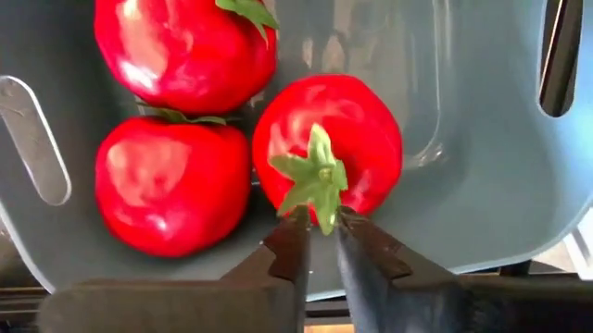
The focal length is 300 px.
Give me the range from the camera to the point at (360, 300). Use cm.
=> The point at (360, 300) sits about 7.7 cm away.
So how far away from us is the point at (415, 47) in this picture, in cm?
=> The camera is 16.4 cm from the point at (415, 47).
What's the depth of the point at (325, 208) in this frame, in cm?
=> I'd estimate 10.8 cm.
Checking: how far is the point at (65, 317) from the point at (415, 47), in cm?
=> The distance is about 17.9 cm.
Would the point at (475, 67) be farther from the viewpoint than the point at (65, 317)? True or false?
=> true
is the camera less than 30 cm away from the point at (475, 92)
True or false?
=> true
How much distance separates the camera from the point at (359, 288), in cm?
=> It's about 7.7 cm away.
